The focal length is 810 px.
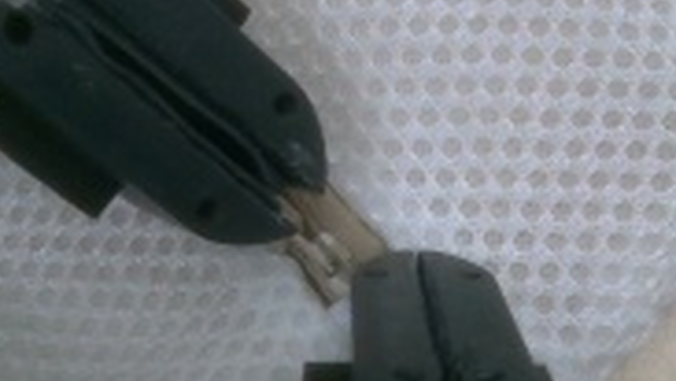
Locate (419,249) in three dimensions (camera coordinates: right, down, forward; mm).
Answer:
(10, 7, 96)

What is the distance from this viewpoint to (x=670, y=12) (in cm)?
9.9

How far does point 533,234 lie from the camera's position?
0.09 m

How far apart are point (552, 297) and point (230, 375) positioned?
0.125 feet

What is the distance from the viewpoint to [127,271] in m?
0.10

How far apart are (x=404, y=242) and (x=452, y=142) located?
1.3 cm

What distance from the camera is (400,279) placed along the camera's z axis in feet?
0.29

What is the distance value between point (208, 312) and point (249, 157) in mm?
19

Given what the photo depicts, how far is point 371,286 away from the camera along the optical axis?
0.286 ft

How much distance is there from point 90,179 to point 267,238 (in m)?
0.02

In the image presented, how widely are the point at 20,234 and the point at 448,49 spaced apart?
0.06 m

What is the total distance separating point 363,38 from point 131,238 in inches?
1.49

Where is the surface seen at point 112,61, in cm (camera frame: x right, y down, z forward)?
(-2.4, -1.4, 8.7)

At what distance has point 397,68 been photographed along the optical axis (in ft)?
0.33

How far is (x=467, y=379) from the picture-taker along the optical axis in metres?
0.07

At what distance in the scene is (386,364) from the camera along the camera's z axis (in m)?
0.07

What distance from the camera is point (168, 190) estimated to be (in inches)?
3.63

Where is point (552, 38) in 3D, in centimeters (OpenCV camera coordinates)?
(2.6, -1.8, 10.0)
